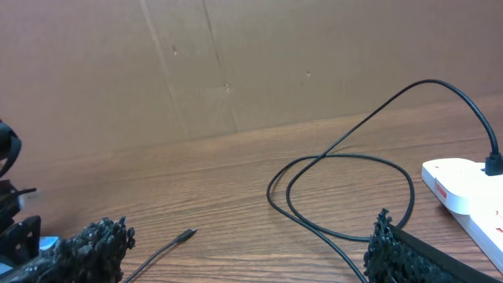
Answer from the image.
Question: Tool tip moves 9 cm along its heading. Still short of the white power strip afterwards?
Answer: yes

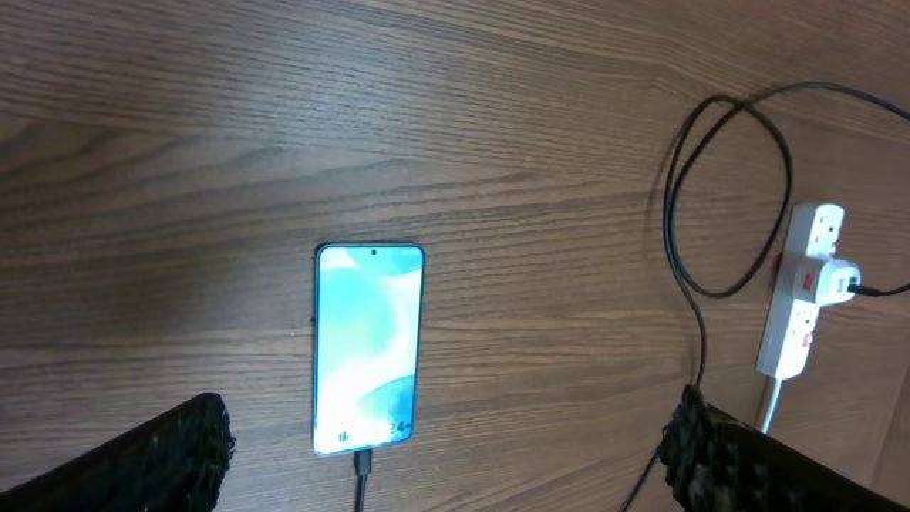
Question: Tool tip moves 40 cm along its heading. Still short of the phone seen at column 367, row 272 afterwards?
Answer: no

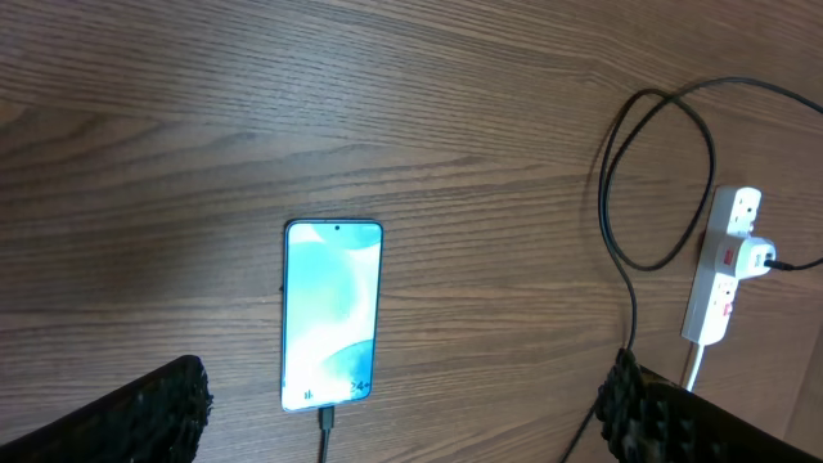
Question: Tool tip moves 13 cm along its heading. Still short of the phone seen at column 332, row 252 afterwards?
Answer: yes

